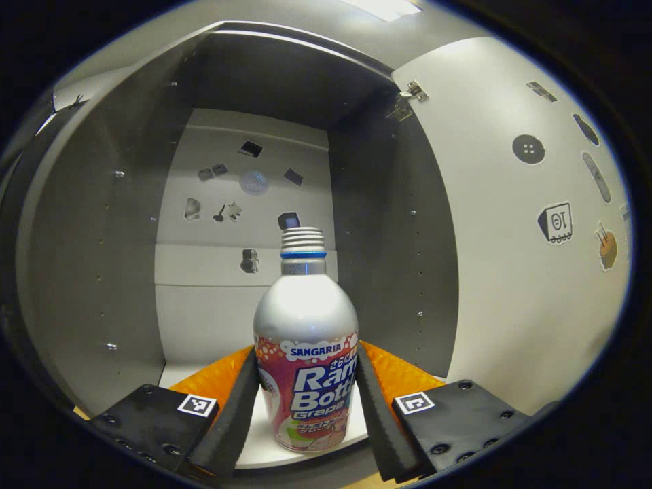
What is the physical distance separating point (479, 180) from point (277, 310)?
251 millimetres

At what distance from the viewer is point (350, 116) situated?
424 mm

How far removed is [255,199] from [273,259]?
0.134 meters

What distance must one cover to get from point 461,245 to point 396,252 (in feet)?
0.363

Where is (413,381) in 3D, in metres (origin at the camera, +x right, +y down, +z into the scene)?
(0.046, 0.076, 0.082)

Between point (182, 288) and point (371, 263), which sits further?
point (371, 263)

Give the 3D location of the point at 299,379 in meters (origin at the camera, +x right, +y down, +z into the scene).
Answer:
(-0.012, 0.078, 0.090)

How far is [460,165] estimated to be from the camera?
0.214 m

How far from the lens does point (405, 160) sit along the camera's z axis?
0.987 ft

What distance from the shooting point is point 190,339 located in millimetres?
273

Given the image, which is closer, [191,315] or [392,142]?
[191,315]

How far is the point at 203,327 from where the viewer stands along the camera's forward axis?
0.289 meters

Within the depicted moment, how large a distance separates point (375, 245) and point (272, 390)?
29.9cm

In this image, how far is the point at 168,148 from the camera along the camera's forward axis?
260 millimetres

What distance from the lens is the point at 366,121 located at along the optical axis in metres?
0.379

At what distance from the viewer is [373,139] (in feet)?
1.189

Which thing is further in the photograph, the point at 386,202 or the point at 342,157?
the point at 342,157

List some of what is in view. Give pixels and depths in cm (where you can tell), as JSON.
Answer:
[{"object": "silver bottle", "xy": [305, 305], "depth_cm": 10.0}, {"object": "grey cabinet walls", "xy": [75, 272]}, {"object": "open door", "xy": [517, 272]}]
